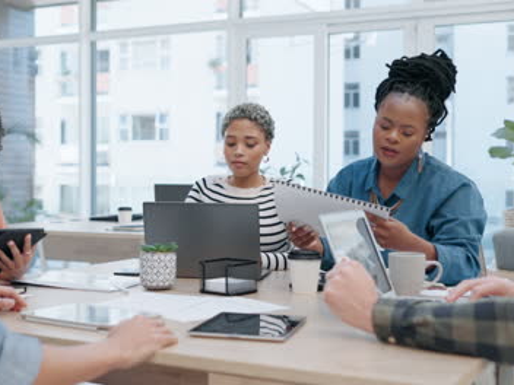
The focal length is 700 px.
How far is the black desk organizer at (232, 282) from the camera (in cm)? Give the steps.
Opposite edges: (201, 279), (257, 280)
Actual size ≈ 14.6 cm
Size in pixels = √((257 − 201)² + (280 − 279)²) = 56 px
Depth = focal length × actual size ÷ size in pixels = 700 × 14.6 ÷ 56 = 182.5 cm
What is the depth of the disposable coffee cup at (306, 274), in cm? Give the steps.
Opposite edges: (304, 250), (304, 293)
Actual size ≈ 10.6 cm
Size in pixels = 293 − 250 = 43 px
Depth = focal length × actual size ÷ size in pixels = 700 × 10.6 ÷ 43 = 172.6 cm
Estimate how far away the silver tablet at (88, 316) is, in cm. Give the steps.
Opposite edges: (22, 313), (131, 317)
Actual size ≈ 21.7 cm
Size in pixels = √((131 − 22)² + (317 − 313)²) = 109 px
Depth = focal length × actual size ÷ size in pixels = 700 × 21.7 ÷ 109 = 139.4 cm
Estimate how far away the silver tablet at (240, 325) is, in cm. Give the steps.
Opposite edges: (198, 324), (298, 329)
Actual size ≈ 18.3 cm
Size in pixels = √((298 − 198)² + (329 − 324)²) = 100 px
Depth = focal length × actual size ÷ size in pixels = 700 × 18.3 ÷ 100 = 128.1 cm
